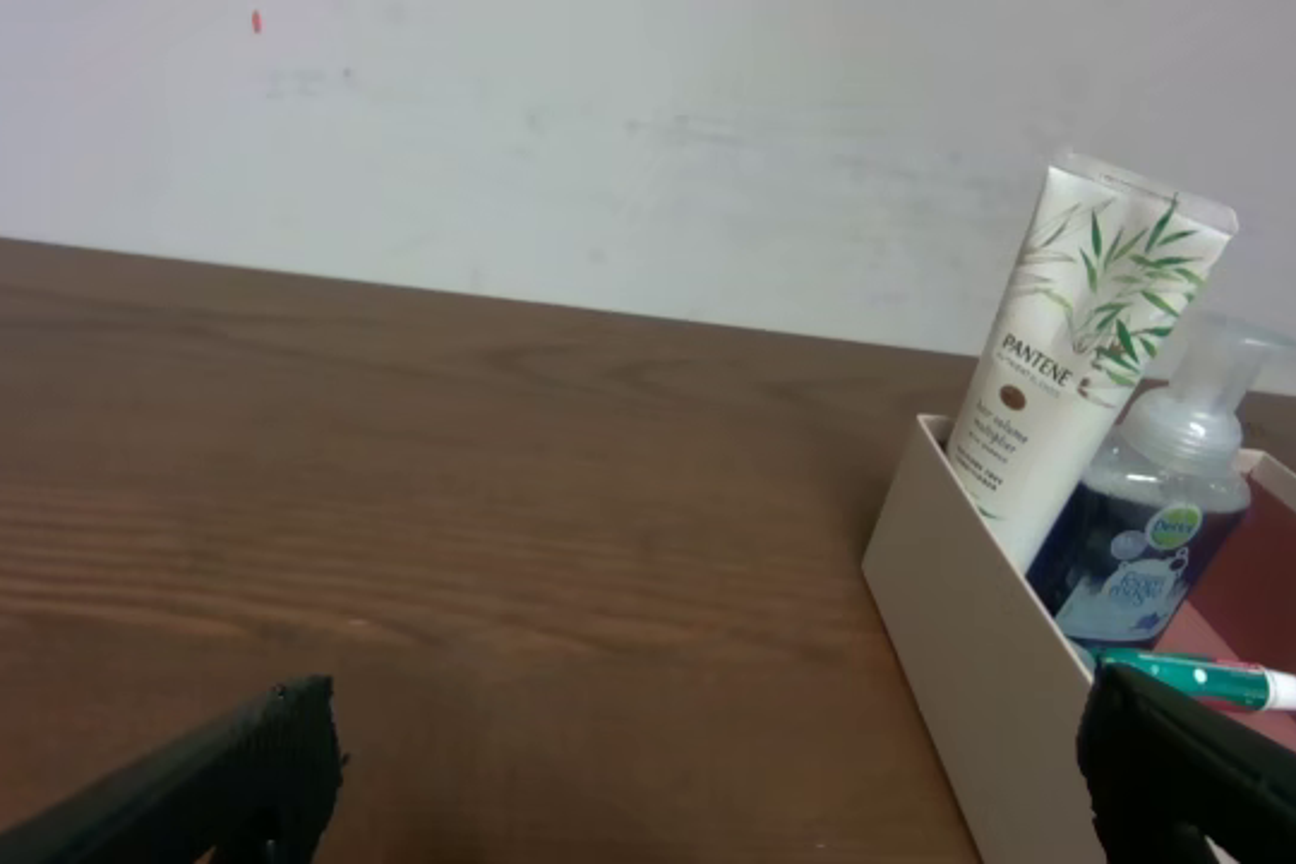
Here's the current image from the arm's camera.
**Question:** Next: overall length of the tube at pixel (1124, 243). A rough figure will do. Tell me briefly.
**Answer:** 0.13m.

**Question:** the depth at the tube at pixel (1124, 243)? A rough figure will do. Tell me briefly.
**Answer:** Roughly 0.26m.

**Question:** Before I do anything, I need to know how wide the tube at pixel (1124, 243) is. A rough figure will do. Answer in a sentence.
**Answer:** My estimate is 0.06m.

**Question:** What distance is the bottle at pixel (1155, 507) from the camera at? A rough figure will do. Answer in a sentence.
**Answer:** It's roughly 0.32m from the lens.

